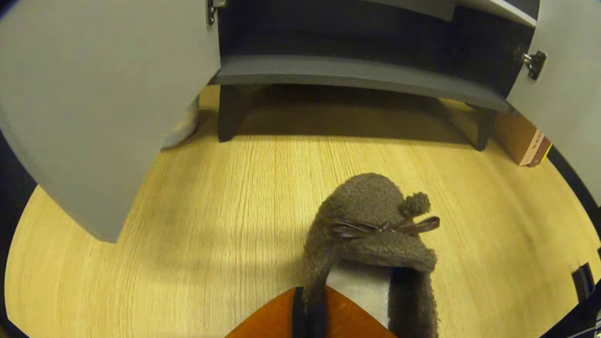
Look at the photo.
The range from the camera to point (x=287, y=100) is 46.8cm.
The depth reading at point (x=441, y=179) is 33.8cm.
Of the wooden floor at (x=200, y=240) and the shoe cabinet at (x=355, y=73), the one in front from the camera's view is the wooden floor.
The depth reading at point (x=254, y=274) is 21.9cm.
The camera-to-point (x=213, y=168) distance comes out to 32.4cm.
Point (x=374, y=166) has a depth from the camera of 35.1cm.
